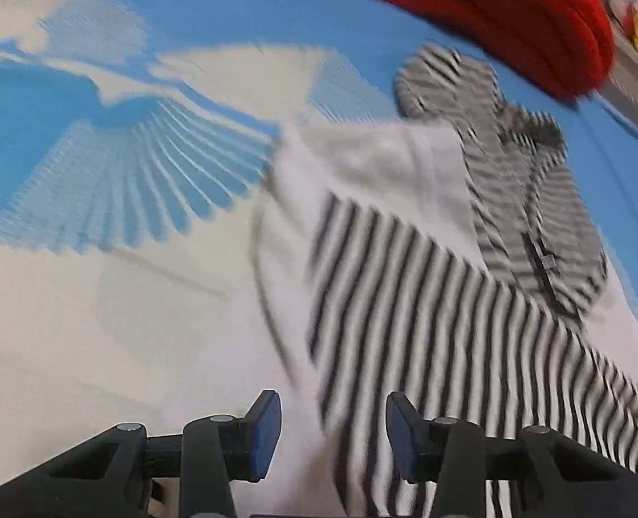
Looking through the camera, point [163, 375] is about 19.7 centimeters away.
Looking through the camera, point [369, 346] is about 24.5 centimeters away.
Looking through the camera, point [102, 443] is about 8.1 centimeters away.
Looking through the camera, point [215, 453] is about 8.1 centimeters away.
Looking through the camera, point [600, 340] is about 33.1 centimeters away.
